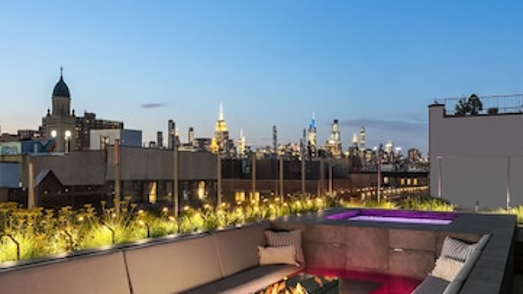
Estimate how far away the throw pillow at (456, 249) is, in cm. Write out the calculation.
Opposite edges: (442, 245), (472, 251)
Real size ~ 34.9 cm
Size in the image = sqrt((472 - 442)**2 + (251 - 245)**2) = 31 px
Focal length ~ 490 px
Depth = focal length * real size / size in the image = 490 * 34.9 / 31 = 551.6 cm
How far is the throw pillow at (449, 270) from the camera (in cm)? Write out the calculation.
Opposite edges: (435, 264), (459, 272)
Real size ~ 27.6 cm
Size in the image = sqrt((459 - 435)**2 + (272 - 264)**2) = 25 px
Depth = focal length * real size / size in the image = 490 * 27.6 / 25 = 541.0 cm
